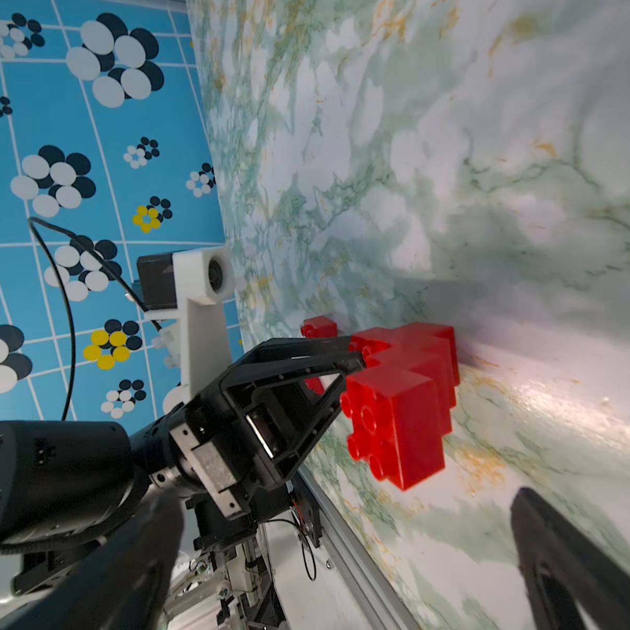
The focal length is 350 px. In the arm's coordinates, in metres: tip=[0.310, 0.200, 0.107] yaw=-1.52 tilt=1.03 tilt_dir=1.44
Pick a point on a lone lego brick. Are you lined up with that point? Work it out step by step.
Lone lego brick: pixel (318, 326)
Going straight down, the gripper lands at: (550, 400)
Error right in the image ≈ -0.183 m
Error up in the image ≈ -0.027 m (as if seen from straight overhead; perspective puts the point's pixel above the landing spot)
Image right, in the arm's axes = (cos(yaw), sin(yaw)) = (cos(-1.52), sin(-1.52)) = (0.051, -0.999)
Image up, in the arm's axes = (-sin(yaw), cos(yaw)) = (0.999, 0.051)
Move = error right · image right + error up · image up = -0.183 · (0.051, -0.999) + (-0.027) · (0.999, 0.051) = (-0.036, 0.181) m
Goal = tip + move = (0.310, 0.200) + (-0.036, 0.181) = (0.274, 0.381) m
Length of the move = √((-0.036)² + 0.181²) = 0.185 m
Lined up (within 0.02 m)? 0.185 ≥ 0.02, so no
